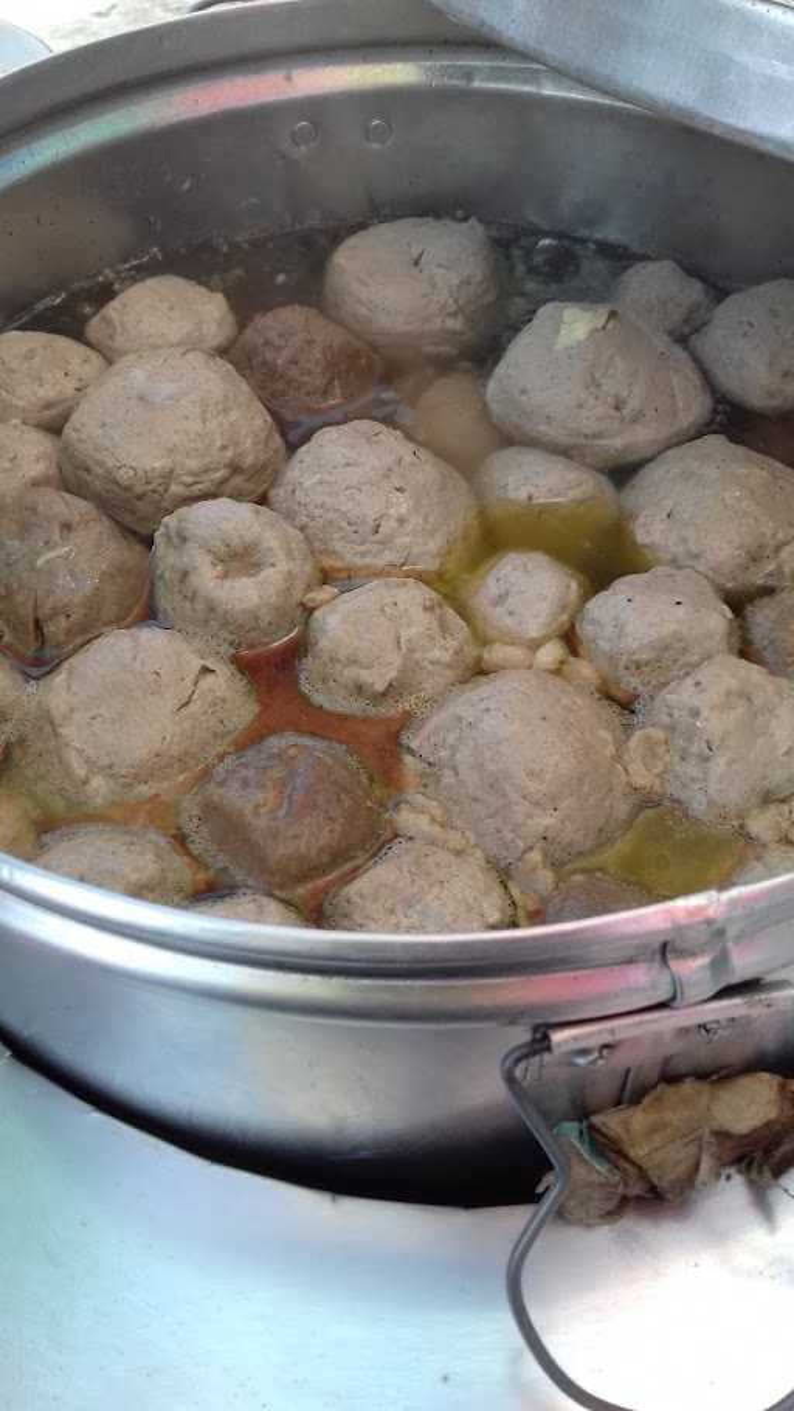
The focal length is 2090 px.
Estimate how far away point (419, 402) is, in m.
0.727
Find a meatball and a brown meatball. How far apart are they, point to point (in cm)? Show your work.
Meatball: at (129, 718), depth ≈ 61.4 cm
Brown meatball: at (169, 438), depth ≈ 66.3 cm
Gap in the image plane ≈ 8.9 cm
Depth gap = 66.3 - 61.4 = 4.9 cm
Distance = √(gap in the image plane² + depth gap²) = √(8.9² + 4.9²) = 10.2 cm
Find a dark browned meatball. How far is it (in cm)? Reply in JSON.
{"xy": [284, 813], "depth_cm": 59.3}
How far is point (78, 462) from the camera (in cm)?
67.2
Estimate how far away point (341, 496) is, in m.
0.667
